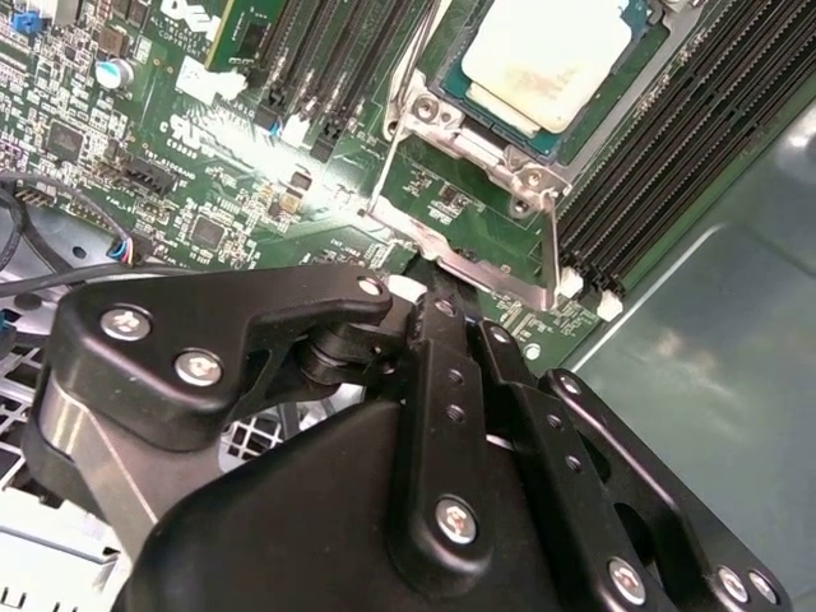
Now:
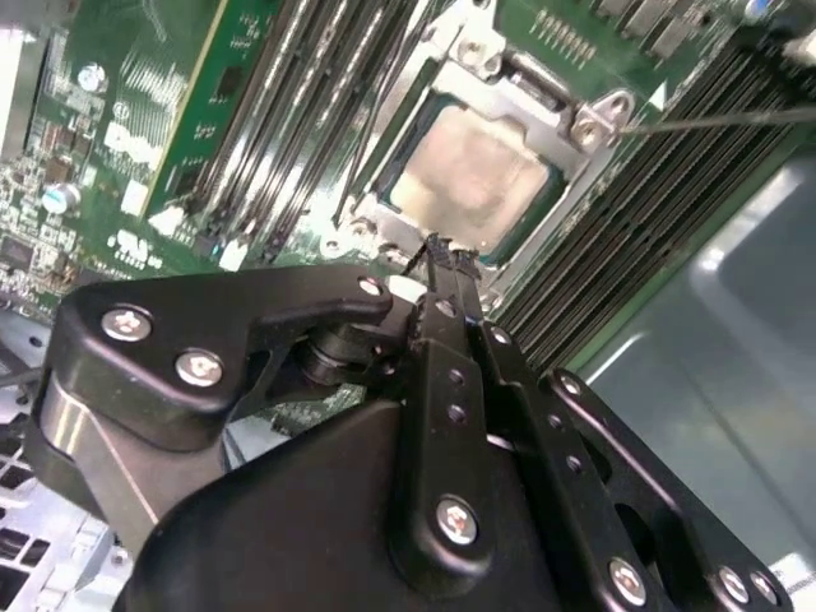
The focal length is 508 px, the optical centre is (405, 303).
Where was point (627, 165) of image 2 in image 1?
[713, 29]
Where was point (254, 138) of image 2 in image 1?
[319, 0]
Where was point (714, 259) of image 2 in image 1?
[804, 136]
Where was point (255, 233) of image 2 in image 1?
[317, 110]
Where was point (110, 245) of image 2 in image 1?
[162, 130]
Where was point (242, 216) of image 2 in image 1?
[303, 91]
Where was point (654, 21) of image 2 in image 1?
out of view
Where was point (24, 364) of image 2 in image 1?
[69, 265]
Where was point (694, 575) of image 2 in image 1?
on the gripper
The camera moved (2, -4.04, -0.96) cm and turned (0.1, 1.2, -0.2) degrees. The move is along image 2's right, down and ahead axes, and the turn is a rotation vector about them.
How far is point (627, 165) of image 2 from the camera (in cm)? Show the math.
In image 1: (713, 29)
Lens distortion: small
Without the rotation = (713, 29) rotated by (-0.1, -1.2, 0.2) degrees = (699, 35)
Parallax in y = 35 − 165 = -130 px
Pixels from centre = 35 − 303 = -268 px
Depth = (focal length × move down − pixels from centre × move ahead) ÷ parallax = (508 × (-4.04) − (-268) × (-0.96)) ÷ (-130) = (-2052.32 − 257.28) ÷ (-130) = -2309.6 ÷ (-130) = 17.8 cm
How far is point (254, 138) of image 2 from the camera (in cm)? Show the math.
In image 1: (319, 0)
Lens distortion: small
Without the rotation = (319, 0) rotated by (-0.1, -1.2, 0.2) degrees = (309, 0)
Parallax in y = 0 − 138 = -138 px
Pixels from centre = 0 − 303 = -303 px
Depth = (focal length × move down − pixels from centre × move ahead) ÷ parallax = (508 × (-4.04) − (-303) × (-0.96)) ÷ (-138) = (-2052.32 − 290.88) ÷ (-138) = -2343.2 ÷ (-138) = 17.0 cm
